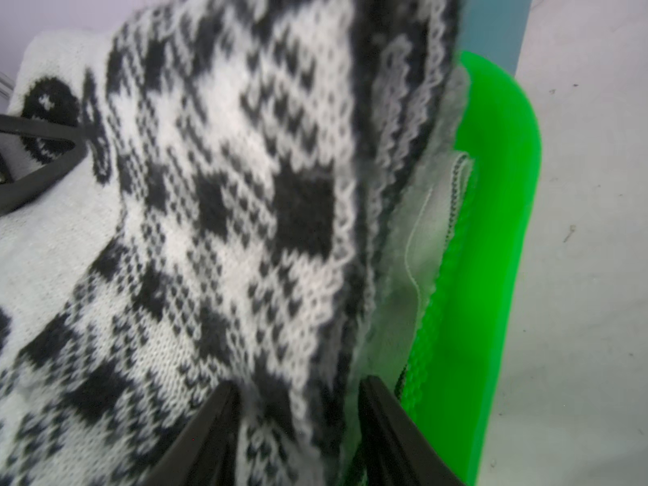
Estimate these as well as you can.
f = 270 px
Operator: Estimate the true distance between point (x=50, y=92) and point (x=83, y=165). Use millimetres.
Robot: 60 mm
Operator: Does point (x=126, y=223) appear deeper in the image than point (x=50, y=92)?
Robot: nope
Operator: Which of point (x=16, y=416) and point (x=33, y=175) is at the front, depth-wise?
Robot: Point (x=16, y=416), I think.
Operator: Give the 3D distance separating point (x=126, y=223) and point (x=202, y=150). Use millimetres.
Robot: 92 mm or so.
Operator: Tell me the distance between the camera and point (x=202, y=150). Use millimetres.
Robot: Depth: 76 mm.
Operator: Looking at this photo, what's the depth of point (x=533, y=429)? Use millimetres.
Robot: Maybe 156 mm.
Operator: Depth of point (x=83, y=165) from the viewer? Use millimetres.
Robot: Depth: 182 mm.
